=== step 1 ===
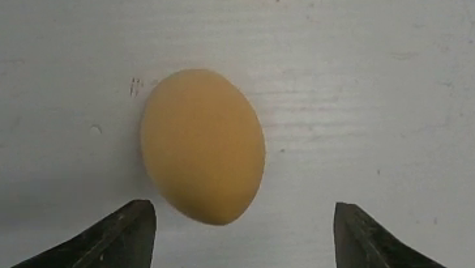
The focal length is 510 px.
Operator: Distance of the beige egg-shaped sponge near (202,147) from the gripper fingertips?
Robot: about 2.2 centimeters
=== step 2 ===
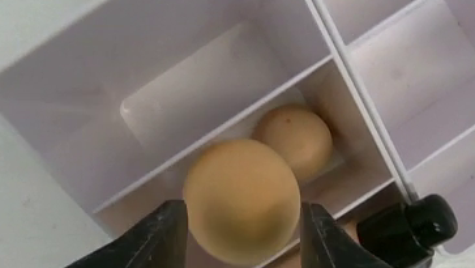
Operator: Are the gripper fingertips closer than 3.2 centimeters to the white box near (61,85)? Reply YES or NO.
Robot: NO
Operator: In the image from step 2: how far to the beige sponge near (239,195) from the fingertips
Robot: about 1.3 centimeters
